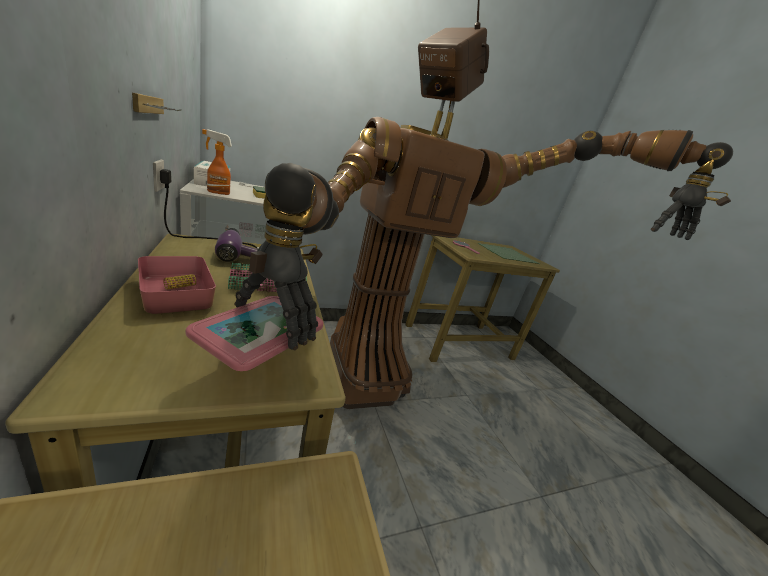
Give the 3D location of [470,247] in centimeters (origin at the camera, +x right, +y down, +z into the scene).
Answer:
(57.0, -26.7, 206.2)

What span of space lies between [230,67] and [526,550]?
2.37 m

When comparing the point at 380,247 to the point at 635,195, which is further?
the point at 635,195

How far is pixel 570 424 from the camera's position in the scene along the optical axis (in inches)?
72.70

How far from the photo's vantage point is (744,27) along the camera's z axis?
63.07 inches

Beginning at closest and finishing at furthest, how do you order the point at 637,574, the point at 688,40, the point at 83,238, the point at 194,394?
the point at 194,394
the point at 83,238
the point at 637,574
the point at 688,40

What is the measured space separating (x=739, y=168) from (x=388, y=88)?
184.4cm

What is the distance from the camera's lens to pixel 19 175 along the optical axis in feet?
1.34

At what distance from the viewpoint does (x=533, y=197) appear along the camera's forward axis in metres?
2.35

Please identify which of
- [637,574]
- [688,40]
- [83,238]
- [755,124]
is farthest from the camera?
[688,40]

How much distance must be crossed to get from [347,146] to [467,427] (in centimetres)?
166.8

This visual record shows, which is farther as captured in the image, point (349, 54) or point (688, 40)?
point (688, 40)

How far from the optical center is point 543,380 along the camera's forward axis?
221.1cm

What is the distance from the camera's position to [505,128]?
203.5cm

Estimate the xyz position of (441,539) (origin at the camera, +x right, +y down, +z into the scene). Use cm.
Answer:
(20.4, 89.3, 111.2)

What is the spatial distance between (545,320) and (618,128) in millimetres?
1447

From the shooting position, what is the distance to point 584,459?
162.0cm

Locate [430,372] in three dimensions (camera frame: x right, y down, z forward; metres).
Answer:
(0.295, 0.536, 1.986)

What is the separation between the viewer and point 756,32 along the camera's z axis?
5.122 ft

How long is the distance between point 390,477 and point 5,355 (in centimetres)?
122.6

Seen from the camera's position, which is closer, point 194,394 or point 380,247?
point 194,394

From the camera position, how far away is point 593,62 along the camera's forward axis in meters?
2.02

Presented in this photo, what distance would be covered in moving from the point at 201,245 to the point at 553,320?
247.1cm
